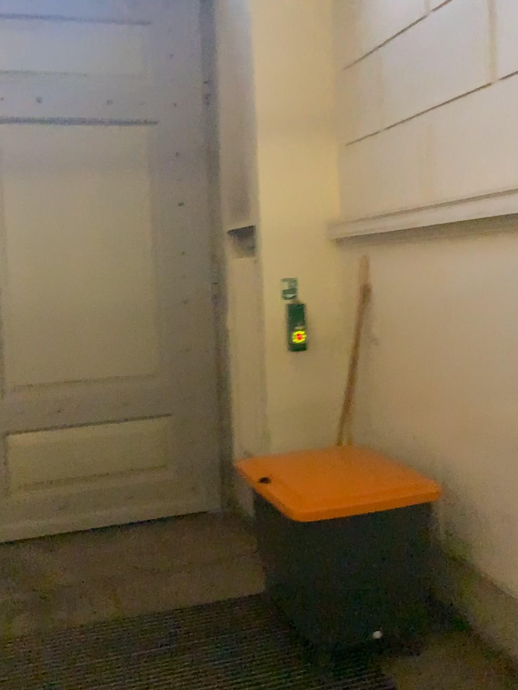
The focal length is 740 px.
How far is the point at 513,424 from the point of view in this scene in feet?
8.79

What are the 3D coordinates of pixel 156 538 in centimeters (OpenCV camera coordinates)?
(-60, 113, 437)

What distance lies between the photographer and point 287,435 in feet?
13.7

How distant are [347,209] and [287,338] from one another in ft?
2.53

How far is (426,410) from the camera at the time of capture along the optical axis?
10.8 ft

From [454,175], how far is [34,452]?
294 cm

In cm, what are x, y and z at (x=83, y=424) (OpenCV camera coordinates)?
(-108, 49, 456)

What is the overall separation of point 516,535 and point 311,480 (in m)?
0.79

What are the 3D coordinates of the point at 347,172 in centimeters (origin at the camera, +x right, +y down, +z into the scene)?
(47, -93, 391)

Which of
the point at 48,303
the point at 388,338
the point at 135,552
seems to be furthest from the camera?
the point at 48,303

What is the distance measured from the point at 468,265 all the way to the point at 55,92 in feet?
9.07

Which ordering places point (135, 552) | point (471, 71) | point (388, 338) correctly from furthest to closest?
1. point (135, 552)
2. point (388, 338)
3. point (471, 71)

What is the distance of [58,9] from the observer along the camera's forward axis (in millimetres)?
4287

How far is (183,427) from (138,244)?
3.93ft

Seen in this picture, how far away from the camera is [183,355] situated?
185 inches

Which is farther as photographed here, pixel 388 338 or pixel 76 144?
pixel 76 144

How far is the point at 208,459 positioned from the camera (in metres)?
4.78

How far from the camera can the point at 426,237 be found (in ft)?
10.6

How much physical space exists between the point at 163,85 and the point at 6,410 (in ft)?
7.22

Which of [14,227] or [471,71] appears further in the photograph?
[14,227]

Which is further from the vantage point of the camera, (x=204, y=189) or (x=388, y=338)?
(x=204, y=189)

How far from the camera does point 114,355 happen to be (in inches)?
181

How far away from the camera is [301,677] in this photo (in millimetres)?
2854
